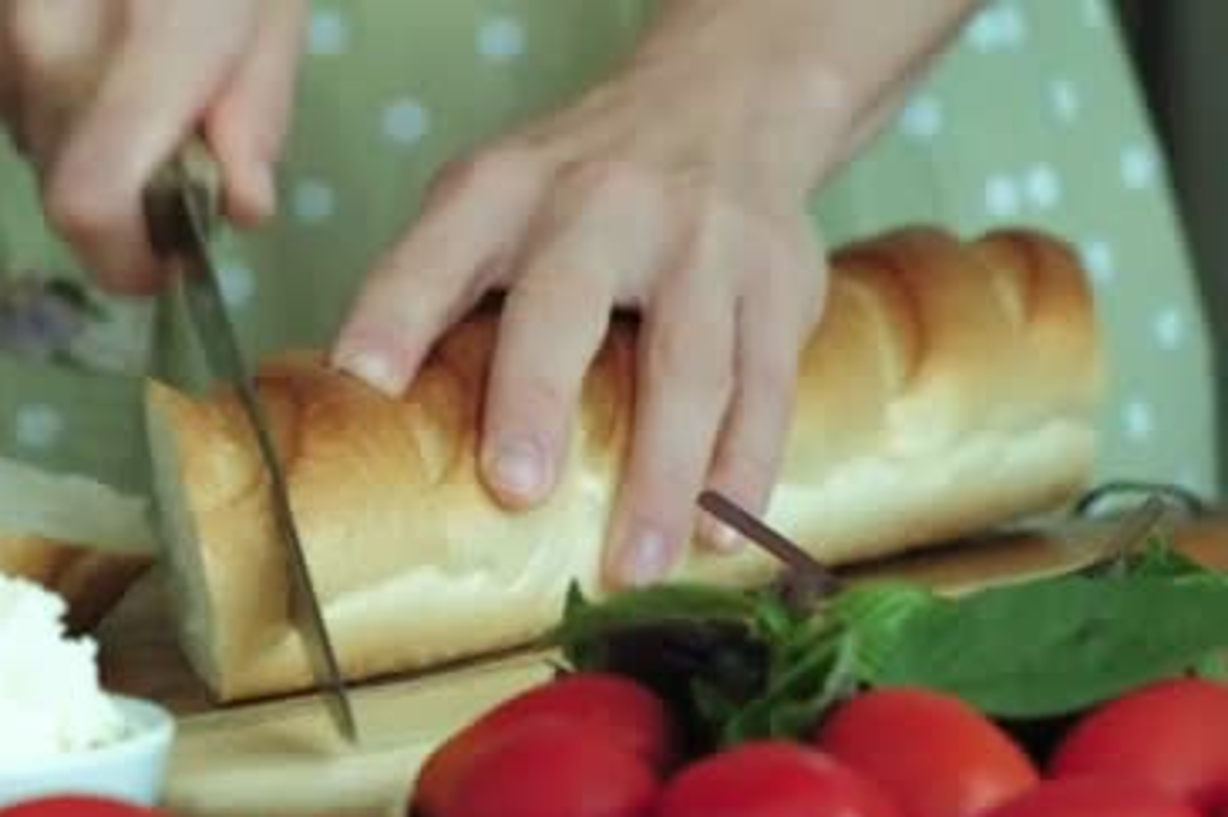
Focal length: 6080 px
**How much distance separates the camera from the loaf of bread at (476, 573)? [feet] Roughly is fine.**
5 feet

**how far away is the knife from the camera in this shot
[feet] Roughly is fine.**
5 feet

